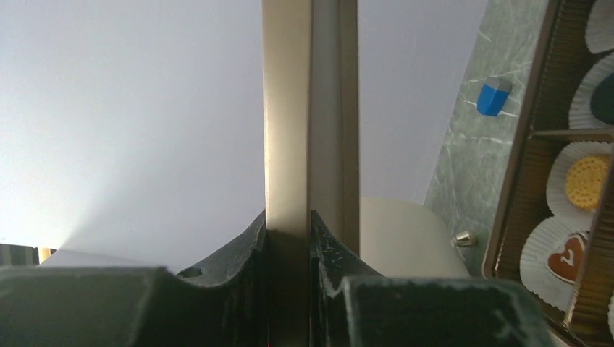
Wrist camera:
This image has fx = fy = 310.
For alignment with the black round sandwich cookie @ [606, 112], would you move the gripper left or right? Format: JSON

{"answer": "right"}

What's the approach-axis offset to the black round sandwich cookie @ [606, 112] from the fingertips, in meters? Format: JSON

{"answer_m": 0.14}

